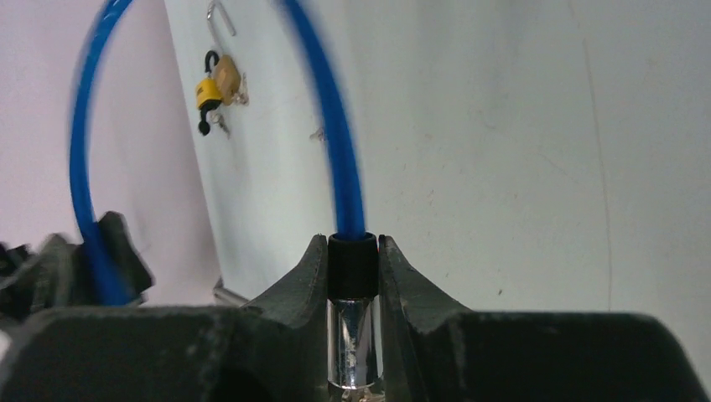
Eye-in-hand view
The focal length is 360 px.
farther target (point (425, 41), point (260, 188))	Point (260, 188)
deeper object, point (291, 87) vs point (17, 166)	Point (17, 166)
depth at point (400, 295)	8.8 centimeters
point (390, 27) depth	29.9 centimeters
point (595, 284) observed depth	22.5 centimeters
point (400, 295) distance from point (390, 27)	27.1 centimeters
